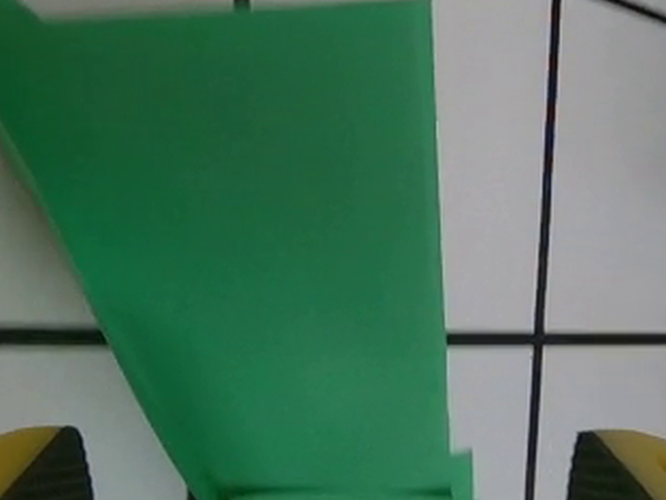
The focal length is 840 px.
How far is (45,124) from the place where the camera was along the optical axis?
0.145 meters

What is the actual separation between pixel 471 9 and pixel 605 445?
0.488 feet

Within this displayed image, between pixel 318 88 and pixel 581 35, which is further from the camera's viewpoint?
pixel 581 35

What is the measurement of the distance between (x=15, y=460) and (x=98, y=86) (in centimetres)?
8.2

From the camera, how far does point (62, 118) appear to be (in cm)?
14.6

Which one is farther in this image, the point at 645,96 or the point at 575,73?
the point at 645,96

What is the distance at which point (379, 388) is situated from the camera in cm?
17.9

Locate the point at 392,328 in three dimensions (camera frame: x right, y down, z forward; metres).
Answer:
(0.012, 0.016, 0.176)

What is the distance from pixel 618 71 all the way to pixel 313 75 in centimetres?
13.0

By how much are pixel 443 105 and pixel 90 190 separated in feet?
0.309

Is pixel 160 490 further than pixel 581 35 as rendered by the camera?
No

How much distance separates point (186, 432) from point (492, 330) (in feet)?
0.291

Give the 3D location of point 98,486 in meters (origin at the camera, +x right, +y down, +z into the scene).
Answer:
(-0.043, 0.043, 0.160)

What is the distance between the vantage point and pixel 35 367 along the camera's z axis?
0.496ft

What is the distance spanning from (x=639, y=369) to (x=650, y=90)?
85mm

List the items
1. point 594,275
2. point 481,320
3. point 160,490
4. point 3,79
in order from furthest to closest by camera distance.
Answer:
point 594,275 → point 481,320 → point 160,490 → point 3,79

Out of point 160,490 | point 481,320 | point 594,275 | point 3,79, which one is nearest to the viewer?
point 3,79

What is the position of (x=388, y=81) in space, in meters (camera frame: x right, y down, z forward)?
(0.011, -0.032, 0.160)

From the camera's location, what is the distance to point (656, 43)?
25.9 cm

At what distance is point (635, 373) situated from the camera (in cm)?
25.8

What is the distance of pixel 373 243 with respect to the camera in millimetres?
169

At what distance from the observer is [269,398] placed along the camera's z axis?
0.171 metres

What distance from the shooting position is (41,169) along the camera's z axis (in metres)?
0.146
